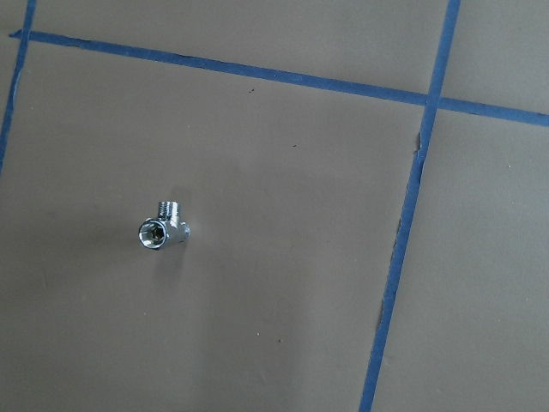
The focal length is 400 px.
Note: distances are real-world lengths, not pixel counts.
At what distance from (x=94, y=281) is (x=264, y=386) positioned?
0.190 m

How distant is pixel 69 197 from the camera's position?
0.388 meters

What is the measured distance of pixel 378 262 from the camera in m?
0.350

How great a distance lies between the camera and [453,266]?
0.341 meters

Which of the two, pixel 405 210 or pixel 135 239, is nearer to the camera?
pixel 405 210

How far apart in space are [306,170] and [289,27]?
132 millimetres

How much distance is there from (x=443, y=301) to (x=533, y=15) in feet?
0.841

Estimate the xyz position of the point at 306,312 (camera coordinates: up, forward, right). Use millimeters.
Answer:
(-97, 357, 28)

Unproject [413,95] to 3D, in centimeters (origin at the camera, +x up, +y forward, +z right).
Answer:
(9.5, 34.7, 12.0)

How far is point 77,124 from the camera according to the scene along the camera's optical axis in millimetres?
388

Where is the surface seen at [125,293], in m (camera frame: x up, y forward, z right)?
(-0.085, 0.380, -0.144)

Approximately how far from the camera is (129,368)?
0.379 m

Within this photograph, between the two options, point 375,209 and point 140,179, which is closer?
point 375,209

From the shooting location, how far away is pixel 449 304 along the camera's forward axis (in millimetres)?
342

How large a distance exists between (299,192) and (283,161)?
3.2 cm

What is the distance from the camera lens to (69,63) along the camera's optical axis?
39.0cm

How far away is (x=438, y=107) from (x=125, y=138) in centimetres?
28.9

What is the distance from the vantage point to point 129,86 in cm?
38.1

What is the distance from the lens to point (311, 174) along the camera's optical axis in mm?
358

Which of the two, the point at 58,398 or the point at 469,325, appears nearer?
the point at 469,325

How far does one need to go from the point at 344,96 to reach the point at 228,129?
109 mm
